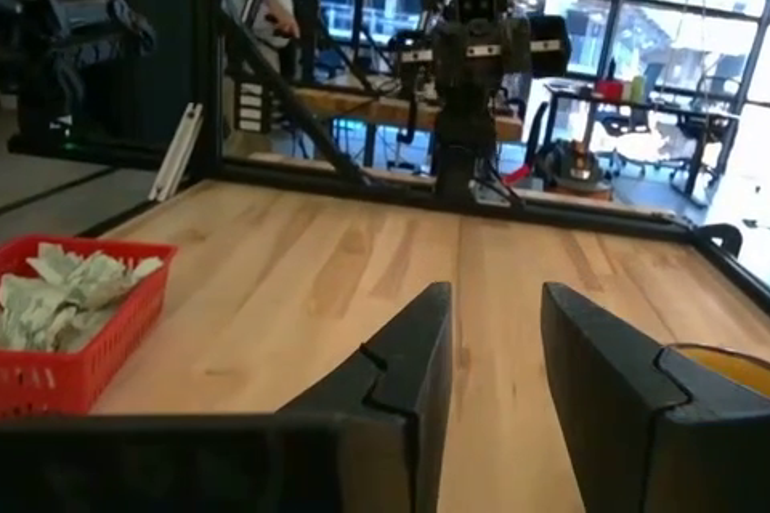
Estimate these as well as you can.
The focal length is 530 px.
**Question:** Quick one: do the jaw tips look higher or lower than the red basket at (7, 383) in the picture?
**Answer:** higher

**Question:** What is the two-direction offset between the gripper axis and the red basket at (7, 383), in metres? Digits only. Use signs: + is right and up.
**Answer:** [-0.251, -0.122]

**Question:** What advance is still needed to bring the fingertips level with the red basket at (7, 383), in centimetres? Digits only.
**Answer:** 13.2

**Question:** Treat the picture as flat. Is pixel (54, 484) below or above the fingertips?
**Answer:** below

